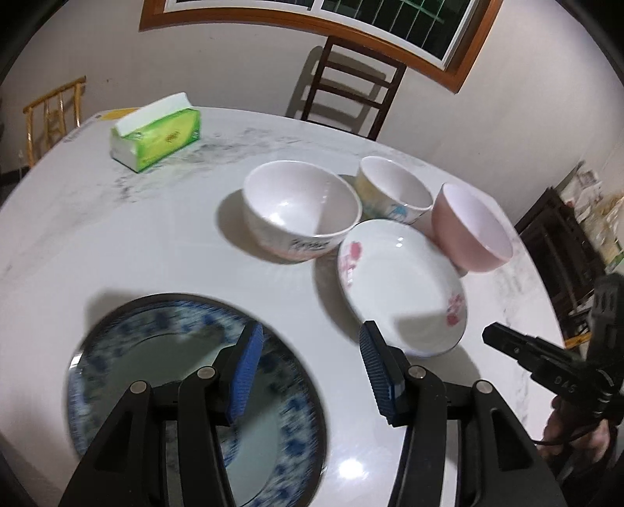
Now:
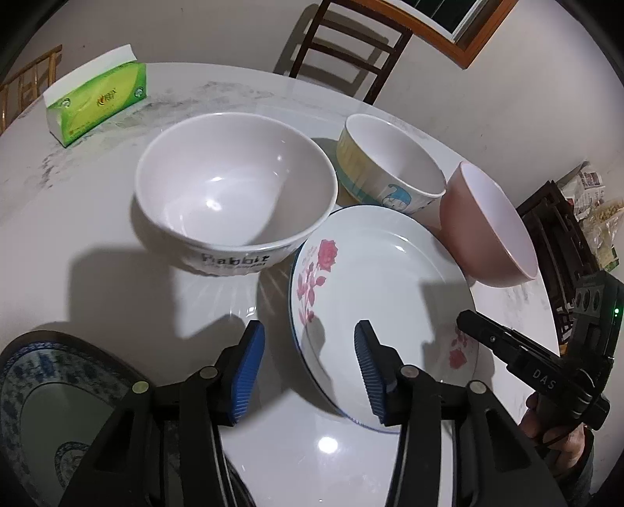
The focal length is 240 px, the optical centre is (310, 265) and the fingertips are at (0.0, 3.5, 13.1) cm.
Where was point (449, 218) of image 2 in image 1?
[438, 226]
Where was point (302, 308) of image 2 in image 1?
[345, 280]
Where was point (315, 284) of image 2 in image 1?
[350, 268]
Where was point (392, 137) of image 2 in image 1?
[393, 171]
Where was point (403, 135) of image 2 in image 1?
[400, 169]
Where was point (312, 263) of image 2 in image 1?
[347, 254]
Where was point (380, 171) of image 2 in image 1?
[385, 197]
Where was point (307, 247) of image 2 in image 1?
[344, 244]
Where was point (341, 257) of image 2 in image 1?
[364, 253]
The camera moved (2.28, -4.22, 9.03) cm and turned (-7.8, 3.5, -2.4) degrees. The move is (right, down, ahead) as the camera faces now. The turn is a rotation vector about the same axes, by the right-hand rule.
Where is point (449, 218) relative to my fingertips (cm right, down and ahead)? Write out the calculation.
Same point in image 1: (438, 226)
Lens distortion: noticeable, but triangulation still works here
Without the rotation = (438, 226) rotated by (7.8, -3.5, 2.4) degrees = (425, 198)
Parallax in x = 425 - 449 = -24 px
Pixels from centre = 425 - 310 = 115 px
Depth = (focal length · move right - pixels from centre · move ahead) / parallax = (240 · 2.28 - 115 · 9.03) / (-24) = (547.2 - 1038.45) / (-24) = -491.25 / (-24) = 20.5 cm
Right of the camera ≈ 13.6 cm
Down from the camera ≈ -4.6 cm
Offset = (right, down, depth) - fingertips = (13.6, -4.6, 20.5) - (0.0, 3.5, 13.1) = (13.6, -8.1, 7.4) cm
If I closed now, would that point be between the fingertips? no
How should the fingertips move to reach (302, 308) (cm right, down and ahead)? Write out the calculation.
Same point in image 1: (345, 280)
Lens distortion: small
Without the rotation = (345, 280) rotated by (7.8, -3.5, 2.4) degrees = (330, 248)
Parallax in y = 248 - 308 = -60 px
Pixels from centre = 248 - 265 = -17 px
Depth = (focal length · move down - pixels from centre · move ahead) / parallax = (240 · (-4.22) - (-17) · 9.03) / (-60) = (-1012.8 - (-153.51)) / (-60) = -859.29 / (-60) = 14.3 cm
Right of the camera = (x - centre x) · depth / focal length = (302 - 310) · 14.3 / 240 = -0.5 cm
Down from the camera = (y - centre y) · depth / focal length = (308 - 265) · 14.3 / 240 = 2.6 cm
Offset = (right, down, depth) - fingertips = (-0.5, 2.6, 14.3) - (0.0, 3.5, 13.1) = (-0.5, -0.9, 1.2) cm
If I closed now, would that point be between the fingertips? maybe
